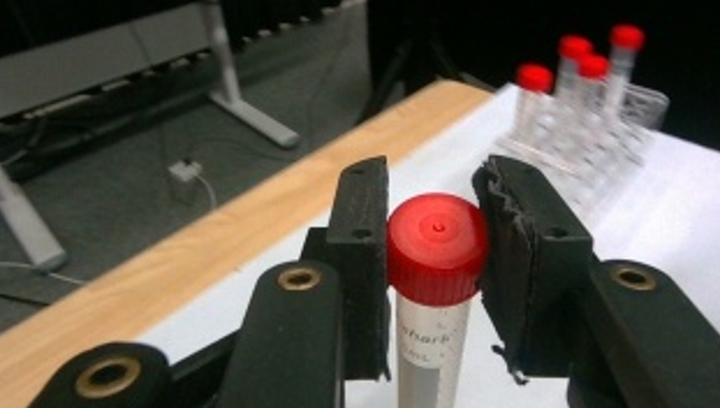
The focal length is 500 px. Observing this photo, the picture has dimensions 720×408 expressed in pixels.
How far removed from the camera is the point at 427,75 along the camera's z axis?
5.202ft

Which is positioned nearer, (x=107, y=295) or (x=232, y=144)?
(x=107, y=295)

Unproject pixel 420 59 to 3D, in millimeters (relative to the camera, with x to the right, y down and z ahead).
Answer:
(190, -453, 1550)

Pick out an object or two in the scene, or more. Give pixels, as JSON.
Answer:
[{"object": "red-capped clear plastic tube", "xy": [431, 307]}]

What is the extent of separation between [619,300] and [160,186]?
5.227ft

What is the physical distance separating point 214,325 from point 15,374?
13.9 centimetres

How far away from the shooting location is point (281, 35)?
2.423 m

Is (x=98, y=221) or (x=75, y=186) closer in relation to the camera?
(x=98, y=221)

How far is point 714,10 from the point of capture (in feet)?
2.666

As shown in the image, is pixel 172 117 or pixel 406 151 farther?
pixel 172 117

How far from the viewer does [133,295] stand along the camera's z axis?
16.02 inches

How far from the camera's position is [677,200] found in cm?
42.0

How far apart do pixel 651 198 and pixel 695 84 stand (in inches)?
24.56

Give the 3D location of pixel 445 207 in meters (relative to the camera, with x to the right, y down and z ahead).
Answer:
(0.016, 0.001, 0.090)

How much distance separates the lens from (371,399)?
0.998 ft

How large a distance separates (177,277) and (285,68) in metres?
1.823

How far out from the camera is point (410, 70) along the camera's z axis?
158.3 centimetres

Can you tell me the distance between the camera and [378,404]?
11.90 inches
